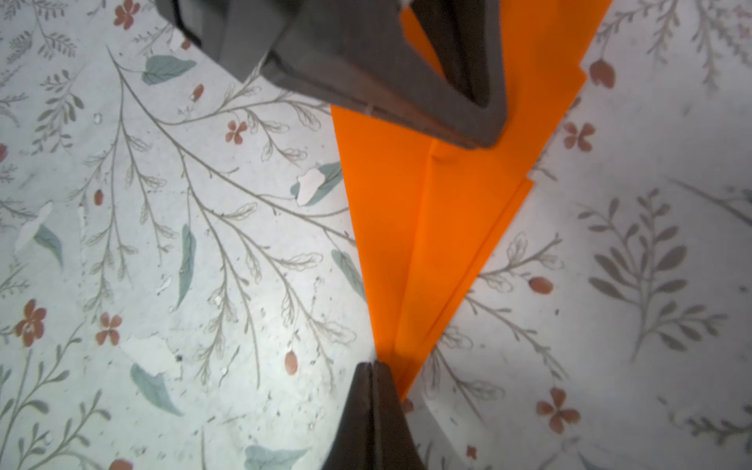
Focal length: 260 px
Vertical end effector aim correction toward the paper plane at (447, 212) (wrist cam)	Up
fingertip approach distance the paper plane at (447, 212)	0.033 m
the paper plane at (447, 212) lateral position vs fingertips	Right 0.030 m
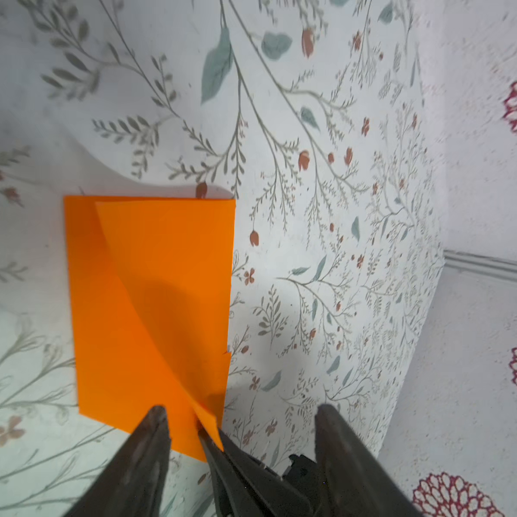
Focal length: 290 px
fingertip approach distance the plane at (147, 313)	0.062 m
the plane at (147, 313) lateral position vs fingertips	Left 0.049 m
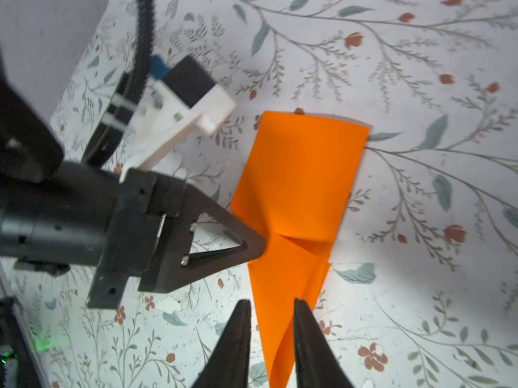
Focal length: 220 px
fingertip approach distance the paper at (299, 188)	0.103 m
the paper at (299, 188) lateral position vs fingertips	Right 0.025 m
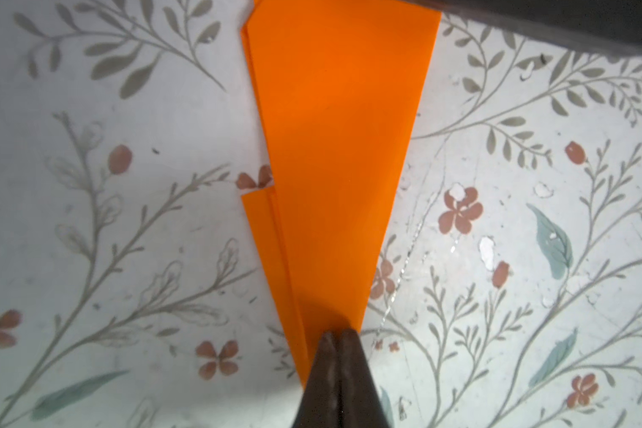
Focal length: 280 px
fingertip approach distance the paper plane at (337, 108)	0.026 m
